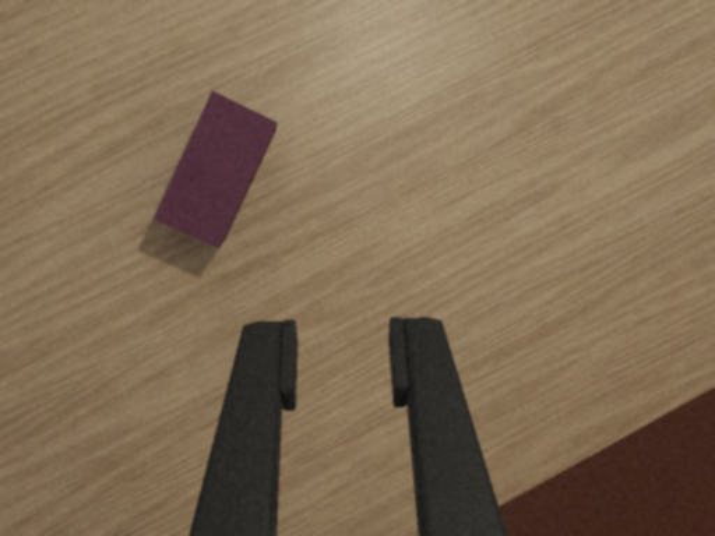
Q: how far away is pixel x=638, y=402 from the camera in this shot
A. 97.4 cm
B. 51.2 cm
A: B. 51.2 cm
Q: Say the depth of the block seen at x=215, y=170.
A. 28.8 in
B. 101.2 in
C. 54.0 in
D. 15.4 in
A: D. 15.4 in
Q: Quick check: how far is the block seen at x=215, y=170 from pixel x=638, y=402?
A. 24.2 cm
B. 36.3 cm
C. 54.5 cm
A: B. 36.3 cm
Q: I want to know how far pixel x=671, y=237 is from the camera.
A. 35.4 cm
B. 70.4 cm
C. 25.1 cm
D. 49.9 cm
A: D. 49.9 cm
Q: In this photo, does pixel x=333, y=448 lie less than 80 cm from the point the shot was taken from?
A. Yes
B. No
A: A. Yes
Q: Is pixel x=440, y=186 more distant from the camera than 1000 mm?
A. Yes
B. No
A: B. No
